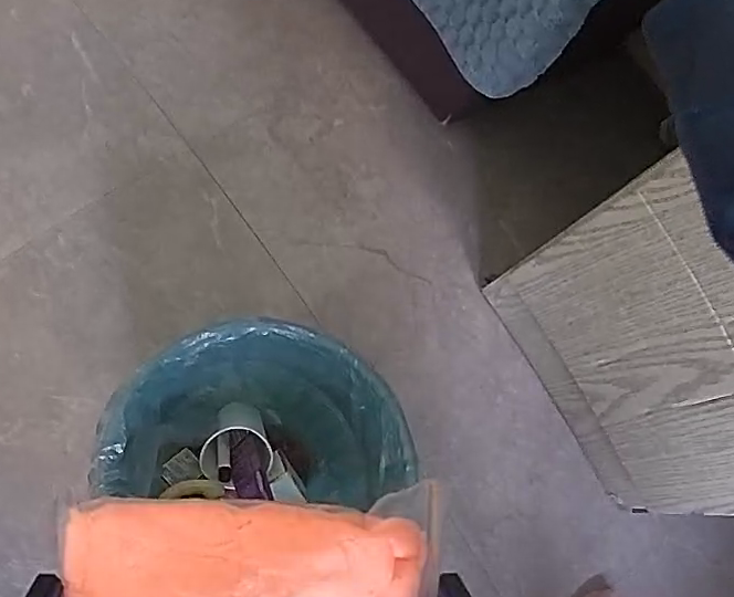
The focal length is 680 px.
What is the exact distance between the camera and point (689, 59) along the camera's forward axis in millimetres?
76

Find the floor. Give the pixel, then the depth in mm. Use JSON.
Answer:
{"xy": [70, 106], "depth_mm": 821}

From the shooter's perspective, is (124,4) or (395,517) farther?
(124,4)

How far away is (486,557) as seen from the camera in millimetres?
800

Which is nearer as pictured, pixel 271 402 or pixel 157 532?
pixel 157 532

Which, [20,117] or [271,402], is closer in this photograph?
[271,402]

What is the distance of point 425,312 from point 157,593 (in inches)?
30.36

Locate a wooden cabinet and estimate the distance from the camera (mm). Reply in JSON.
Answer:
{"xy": [667, 338], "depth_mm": 609}

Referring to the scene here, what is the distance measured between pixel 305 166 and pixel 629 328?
17.67 inches

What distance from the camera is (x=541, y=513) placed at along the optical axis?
0.832 meters

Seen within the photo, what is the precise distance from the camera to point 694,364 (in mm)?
587

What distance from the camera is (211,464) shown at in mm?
672

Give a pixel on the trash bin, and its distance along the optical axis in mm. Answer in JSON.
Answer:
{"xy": [363, 416], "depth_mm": 568}

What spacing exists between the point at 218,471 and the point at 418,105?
22.54 inches

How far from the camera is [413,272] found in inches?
34.27

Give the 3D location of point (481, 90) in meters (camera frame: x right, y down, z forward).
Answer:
(0.130, -0.232, 0.726)

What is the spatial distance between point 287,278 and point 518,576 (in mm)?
473

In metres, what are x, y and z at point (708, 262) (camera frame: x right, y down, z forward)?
(0.283, -0.041, 0.518)

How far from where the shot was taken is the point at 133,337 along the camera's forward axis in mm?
759

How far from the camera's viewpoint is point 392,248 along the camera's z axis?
0.872 meters
